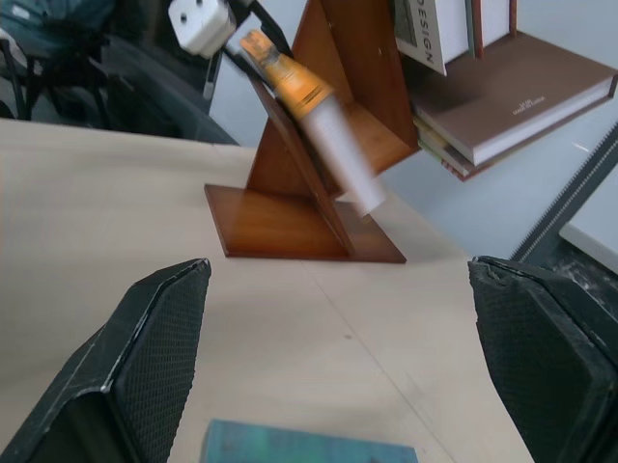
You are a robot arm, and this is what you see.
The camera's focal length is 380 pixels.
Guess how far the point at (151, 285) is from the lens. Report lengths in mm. roughly 78 mm
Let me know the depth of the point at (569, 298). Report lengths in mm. roughly 70 mm
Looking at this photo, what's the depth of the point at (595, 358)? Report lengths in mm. roughly 59 mm
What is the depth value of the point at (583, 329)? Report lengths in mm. roughly 63 mm
